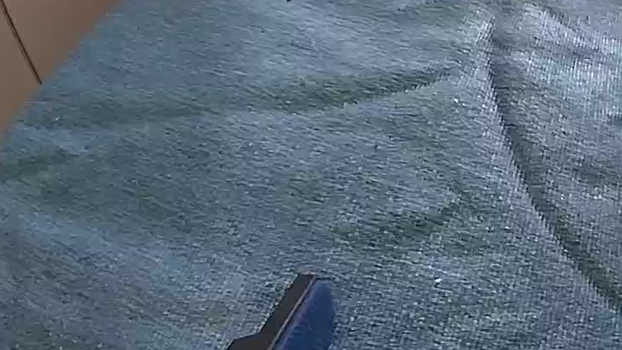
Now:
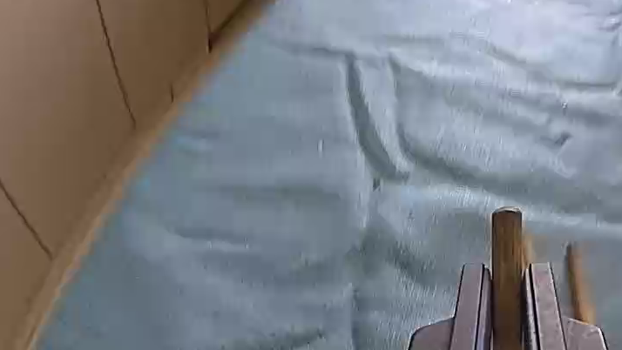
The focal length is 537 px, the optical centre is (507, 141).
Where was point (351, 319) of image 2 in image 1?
[488, 59]
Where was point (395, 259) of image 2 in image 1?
[541, 4]
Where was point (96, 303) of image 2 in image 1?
[127, 40]
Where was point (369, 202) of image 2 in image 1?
out of view
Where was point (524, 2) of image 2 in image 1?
out of view
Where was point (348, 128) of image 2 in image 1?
out of view
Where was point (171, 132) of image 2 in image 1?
out of view
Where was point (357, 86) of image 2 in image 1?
out of view
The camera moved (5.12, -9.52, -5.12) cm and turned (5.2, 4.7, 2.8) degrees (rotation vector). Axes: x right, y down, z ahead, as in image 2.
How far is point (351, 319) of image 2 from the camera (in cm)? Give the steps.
Match in image 1: (488, 59)
Lens distortion: too large to triangulate
Estimated depth ≈ 23.5 cm
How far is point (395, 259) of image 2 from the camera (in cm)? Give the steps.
Match in image 1: (541, 4)
Lens distortion: small
Without the rotation = (541, 4) rotated by (-5.2, -4.7, -2.8) degrees = (491, 55)
Shift in y = 55 - 259 = -204 px
Pixels from centre = 55 - 141 = -86 px
Depth = (focal length × move down - pixels from centre × move ahead) / shift = (537 × (-9.52) - (-86) × (-5.12)) / (-204) = (-5112.24 - 440.32) / (-204) = -5552.56 / (-204) = 27.2 cm
